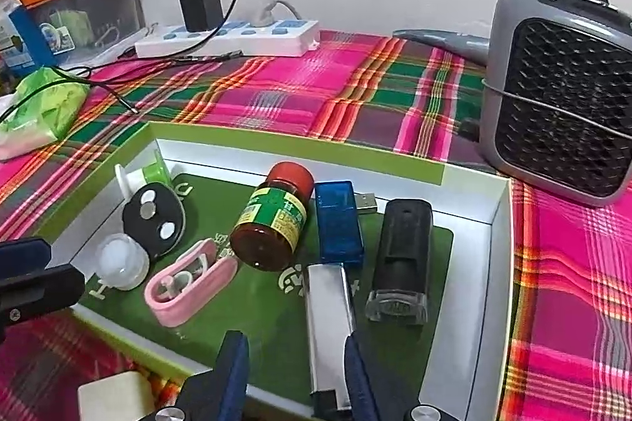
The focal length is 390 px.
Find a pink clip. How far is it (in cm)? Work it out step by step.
Location: (182, 288)
Edges: (174, 263), (207, 302)
Size in pixels = sqrt((207 - 174)^2 + (302 - 263)^2) = 51 px
Real size: about 2.5 cm
Depth = focal length * real size / size in pixels = 390 * 2.5 / 51 = 19.1 cm
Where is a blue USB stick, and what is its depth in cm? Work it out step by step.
Location: (342, 246)
Edges: (317, 227), (358, 223)
Size in pixels = sqrt((358 - 317)^2 + (227 - 223)^2) = 41 px
Real size: about 2.1 cm
Depth = focal length * real size / size in pixels = 390 * 2.1 / 41 = 20.0 cm
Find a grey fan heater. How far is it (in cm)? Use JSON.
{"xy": [575, 73], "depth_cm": 15.4}
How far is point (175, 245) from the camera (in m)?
0.214
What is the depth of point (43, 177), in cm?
29.4
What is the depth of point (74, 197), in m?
0.209
